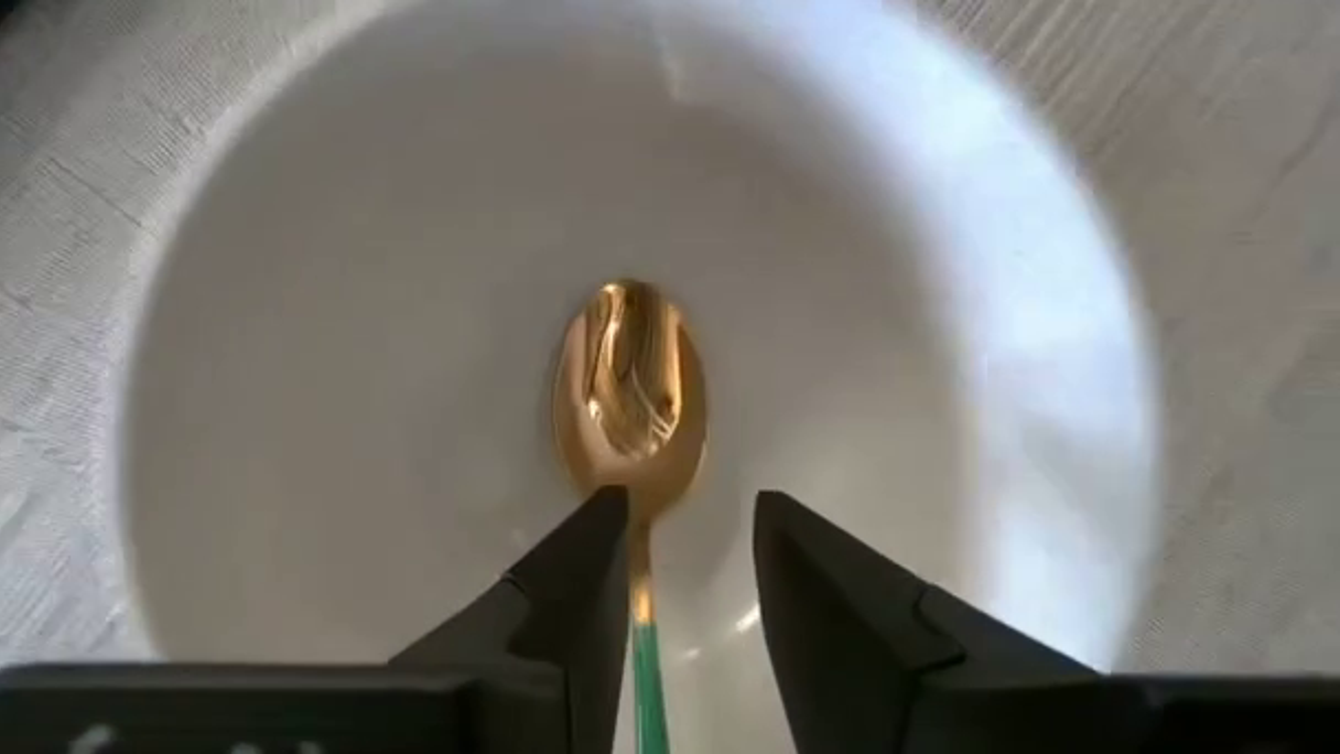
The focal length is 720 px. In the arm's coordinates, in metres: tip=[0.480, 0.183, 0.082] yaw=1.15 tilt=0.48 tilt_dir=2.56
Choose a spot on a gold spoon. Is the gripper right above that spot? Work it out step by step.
Gold spoon: pixel (622, 400)
Spot straight below the gripper: (663, 514)
Offset right in the picture: about -0.011 m
Offset up in the picture: about 0.026 m
Picture right, in the arm's axes = (cos(yaw), sin(yaw)) = (cos(1.15), sin(1.15)) = (0.408, 0.913)
Picture up, in the arm's axes = (-sin(yaw), cos(yaw)) = (-0.913, 0.408)
Move = offset right * picture right + offset up * picture up = -0.011 * (0.408, 0.913) + 0.026 * (-0.913, 0.408) = (-0.028, 0.001) m
Target = tip + move = (0.480, 0.183) + (-0.028, 0.001) = (0.452, 0.184) m
Length of the move = sqrt((-0.028)^2 + 0.001^2) = 0.028 m
Lined up (within 0.02 m)? 0.028 >= 0.02, so no
